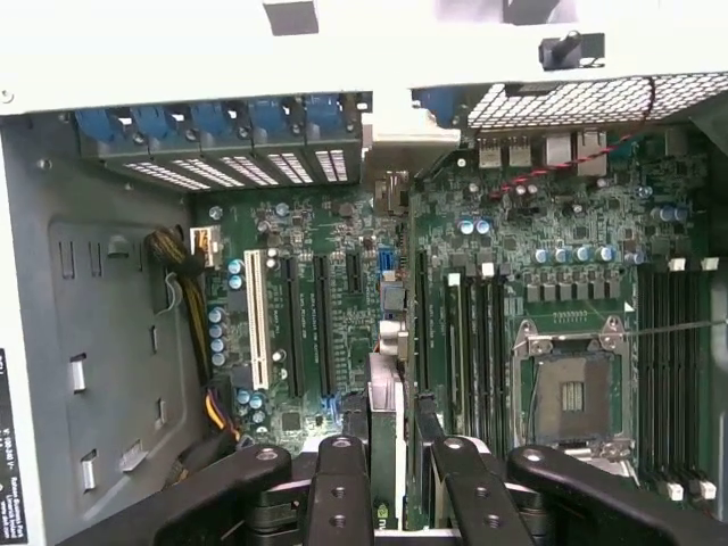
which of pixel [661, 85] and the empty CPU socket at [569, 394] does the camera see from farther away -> the empty CPU socket at [569, 394]
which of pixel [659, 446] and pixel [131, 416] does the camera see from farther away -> pixel [659, 446]
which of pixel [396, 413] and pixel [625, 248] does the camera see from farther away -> pixel [625, 248]
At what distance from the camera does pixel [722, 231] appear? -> approximately 0.275 m
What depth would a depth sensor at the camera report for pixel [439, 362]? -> approximately 0.286 m
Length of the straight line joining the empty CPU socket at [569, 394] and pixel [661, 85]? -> approximately 0.186 m
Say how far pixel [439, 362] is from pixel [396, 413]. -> approximately 0.157 m
